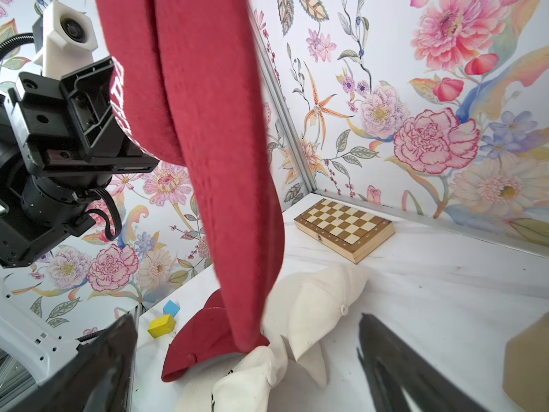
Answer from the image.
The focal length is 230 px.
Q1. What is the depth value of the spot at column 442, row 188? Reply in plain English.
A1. Its depth is about 20.7 inches.

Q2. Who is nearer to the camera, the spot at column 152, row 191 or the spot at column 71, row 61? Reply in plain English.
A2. The closer one is the spot at column 71, row 61.

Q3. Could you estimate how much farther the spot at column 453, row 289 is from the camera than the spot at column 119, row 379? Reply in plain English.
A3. That's about 12.9 inches.

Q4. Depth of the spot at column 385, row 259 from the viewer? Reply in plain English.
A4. Depth: 19.9 inches.

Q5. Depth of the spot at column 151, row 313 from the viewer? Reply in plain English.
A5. Approximately 26.4 inches.

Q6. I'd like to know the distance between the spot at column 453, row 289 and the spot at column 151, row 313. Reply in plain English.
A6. Straight line: 28.8 inches.

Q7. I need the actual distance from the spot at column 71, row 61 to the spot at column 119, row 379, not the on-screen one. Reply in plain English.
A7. Estimated: 9.3 inches.

